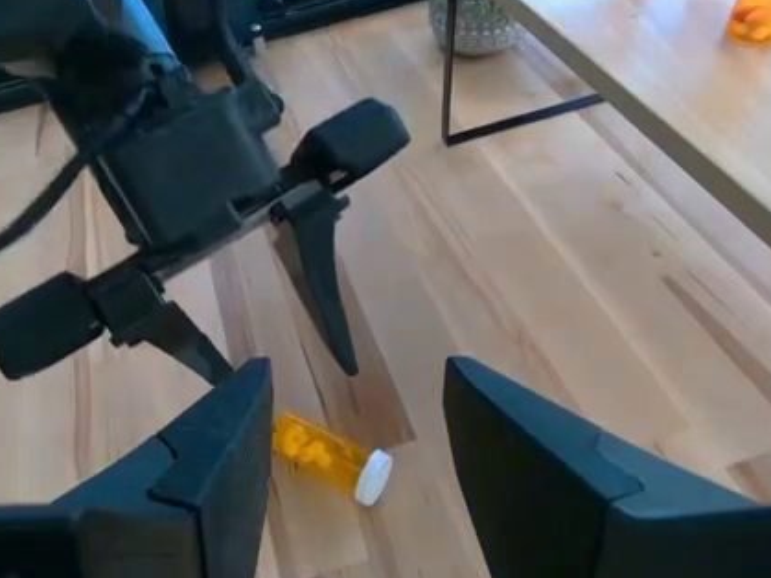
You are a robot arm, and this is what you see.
- whats the distance gripper tips -> the bottle at (322, 453)
Round it.
- Roughly 0.21 meters
- Given the gripper's current pointing direction, how far ahead of the fingertips is the white cap at (376, 473)? Round it.
- Roughly 0.15 meters
- I'm trying to aim at the white cap at (376, 473) — tell me the sideways and up/down shift. Round it.
- 0.02 meters to the right; 0.14 meters down
